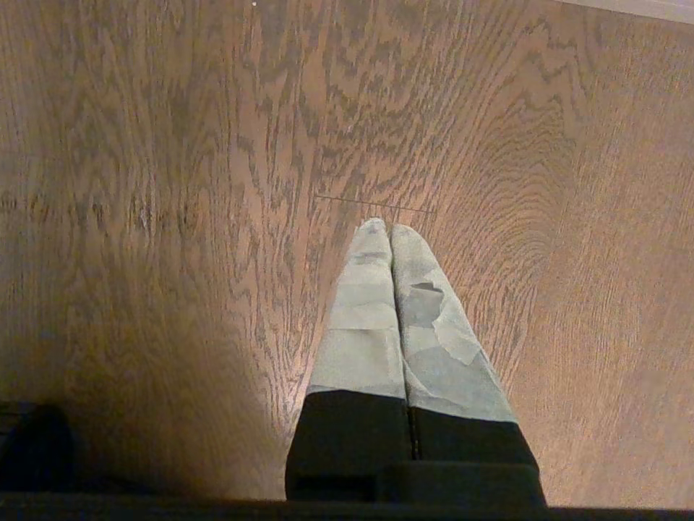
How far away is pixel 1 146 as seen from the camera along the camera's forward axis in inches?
18.76

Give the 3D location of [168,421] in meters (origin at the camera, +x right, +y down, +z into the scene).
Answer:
(-0.220, 0.199, 0.570)

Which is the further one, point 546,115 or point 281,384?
point 281,384

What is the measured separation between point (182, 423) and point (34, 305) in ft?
0.72

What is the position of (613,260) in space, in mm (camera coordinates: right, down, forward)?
(304, -1, 528)

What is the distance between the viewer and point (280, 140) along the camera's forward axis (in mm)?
484

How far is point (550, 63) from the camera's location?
46.6cm

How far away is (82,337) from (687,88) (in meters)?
0.72

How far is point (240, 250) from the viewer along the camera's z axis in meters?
0.51

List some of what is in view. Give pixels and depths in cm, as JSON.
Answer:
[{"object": "black wheel", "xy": [1, 441], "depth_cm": 44.9}]

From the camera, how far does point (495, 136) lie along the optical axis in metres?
0.48

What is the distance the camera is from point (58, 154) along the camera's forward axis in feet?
1.58

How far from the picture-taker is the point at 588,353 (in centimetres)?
56.1

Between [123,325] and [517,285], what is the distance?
45.7 centimetres

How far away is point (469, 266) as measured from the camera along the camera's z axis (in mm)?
525

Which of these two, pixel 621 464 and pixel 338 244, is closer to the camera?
pixel 338 244

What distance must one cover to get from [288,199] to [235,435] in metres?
0.30
